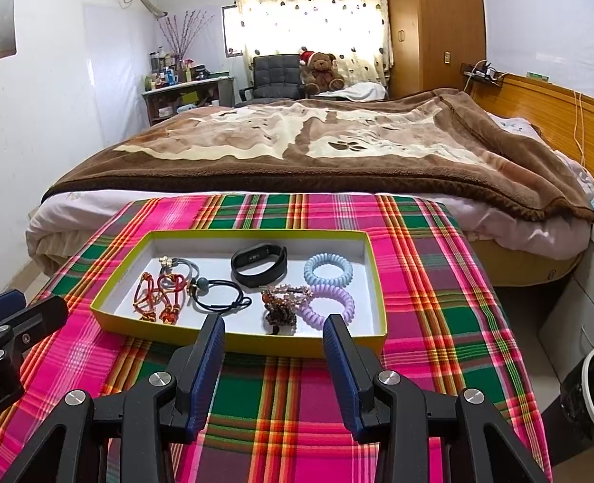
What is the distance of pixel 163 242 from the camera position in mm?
357

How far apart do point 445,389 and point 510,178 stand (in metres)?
0.756

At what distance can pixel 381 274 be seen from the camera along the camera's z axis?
0.319 meters

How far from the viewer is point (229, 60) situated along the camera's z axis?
2.306m

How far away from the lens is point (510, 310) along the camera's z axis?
2.277 feet

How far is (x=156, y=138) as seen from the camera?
0.990 m

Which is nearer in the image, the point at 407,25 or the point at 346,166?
the point at 346,166

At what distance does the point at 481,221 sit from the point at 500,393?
1.600 feet

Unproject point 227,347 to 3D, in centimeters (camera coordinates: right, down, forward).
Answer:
(-5.8, 9.0, 23.2)

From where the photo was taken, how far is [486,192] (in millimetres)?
553

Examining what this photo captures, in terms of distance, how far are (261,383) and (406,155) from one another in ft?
2.671

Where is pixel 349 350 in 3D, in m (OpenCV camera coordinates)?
(0.018, 0.036, 0.091)

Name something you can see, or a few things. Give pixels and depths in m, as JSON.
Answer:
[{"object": "gold charm", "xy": [183, 265], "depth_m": 0.338}, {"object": "plaid cloth", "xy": [274, 429], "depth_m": 0.180}, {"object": "bead", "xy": [202, 284], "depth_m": 0.295}, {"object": "bed", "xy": [321, 144], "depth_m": 0.947}]

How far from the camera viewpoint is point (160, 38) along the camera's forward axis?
210.7 centimetres

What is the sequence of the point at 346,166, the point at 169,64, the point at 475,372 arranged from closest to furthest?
the point at 475,372
the point at 346,166
the point at 169,64

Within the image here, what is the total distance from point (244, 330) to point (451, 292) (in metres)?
0.222

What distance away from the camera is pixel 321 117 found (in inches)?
53.06

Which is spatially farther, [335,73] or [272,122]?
[335,73]
